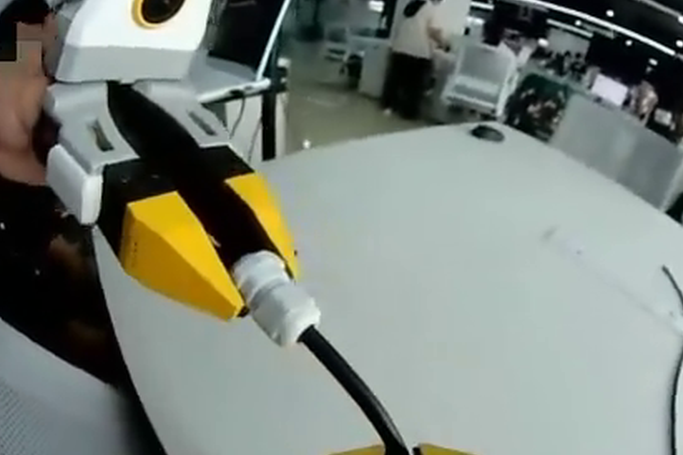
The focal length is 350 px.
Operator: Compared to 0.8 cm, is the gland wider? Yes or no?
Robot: yes
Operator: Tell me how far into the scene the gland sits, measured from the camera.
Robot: The distance from the camera to the gland comes out to 10.4 cm.
